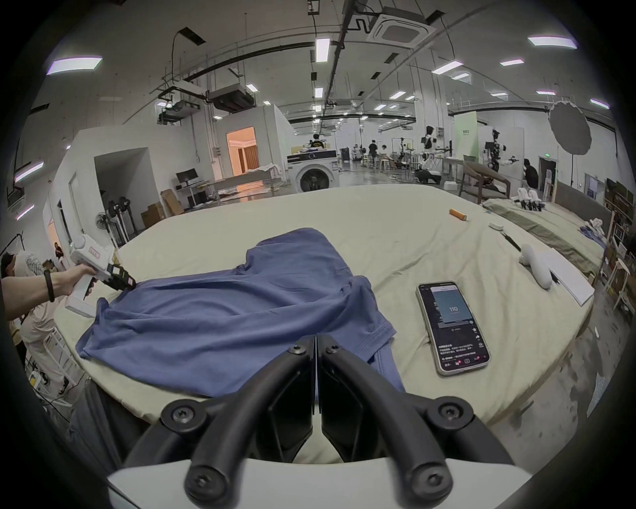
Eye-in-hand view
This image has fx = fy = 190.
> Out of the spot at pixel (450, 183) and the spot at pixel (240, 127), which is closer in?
spot at pixel (450, 183)
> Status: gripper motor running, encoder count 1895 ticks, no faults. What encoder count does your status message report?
1895 ticks
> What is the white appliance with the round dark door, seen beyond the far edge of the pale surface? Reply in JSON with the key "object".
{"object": "washing machine"}
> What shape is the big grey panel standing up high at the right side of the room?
Round, like a disc
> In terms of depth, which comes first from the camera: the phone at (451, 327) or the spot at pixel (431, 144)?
phone at (451, 327)
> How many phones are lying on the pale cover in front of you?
There is one phone.
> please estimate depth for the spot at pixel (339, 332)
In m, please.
0.22
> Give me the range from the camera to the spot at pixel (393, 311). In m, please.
0.25
